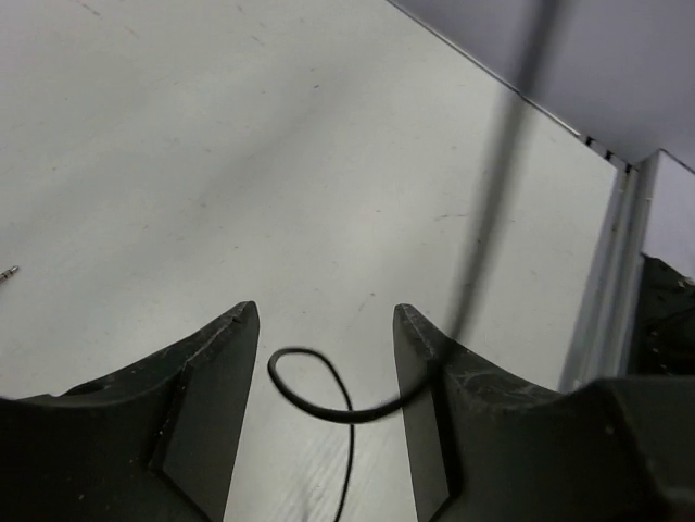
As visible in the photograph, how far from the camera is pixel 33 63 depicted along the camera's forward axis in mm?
295

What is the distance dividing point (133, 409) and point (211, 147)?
0.910 ft

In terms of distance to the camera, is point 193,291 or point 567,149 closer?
point 193,291

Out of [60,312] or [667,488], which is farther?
[60,312]

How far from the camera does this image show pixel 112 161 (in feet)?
0.92

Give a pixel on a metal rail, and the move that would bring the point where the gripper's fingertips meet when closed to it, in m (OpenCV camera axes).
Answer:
(619, 271), offset (0.274, -0.011, 0.255)

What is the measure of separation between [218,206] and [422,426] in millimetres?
232

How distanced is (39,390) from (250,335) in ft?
0.47

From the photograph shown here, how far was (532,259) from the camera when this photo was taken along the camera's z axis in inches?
14.53

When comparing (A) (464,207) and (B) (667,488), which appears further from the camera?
(A) (464,207)

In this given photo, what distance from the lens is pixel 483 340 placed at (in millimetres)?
313

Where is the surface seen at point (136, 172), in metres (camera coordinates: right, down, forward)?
(-0.136, -0.062, 0.283)

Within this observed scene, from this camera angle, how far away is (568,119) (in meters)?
0.54

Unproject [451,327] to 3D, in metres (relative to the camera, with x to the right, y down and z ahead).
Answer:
(0.081, 0.046, 0.310)

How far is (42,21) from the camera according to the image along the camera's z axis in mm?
315

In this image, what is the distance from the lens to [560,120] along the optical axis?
0.53 metres

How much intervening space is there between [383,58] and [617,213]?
0.29 m

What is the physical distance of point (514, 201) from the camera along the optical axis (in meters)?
0.40
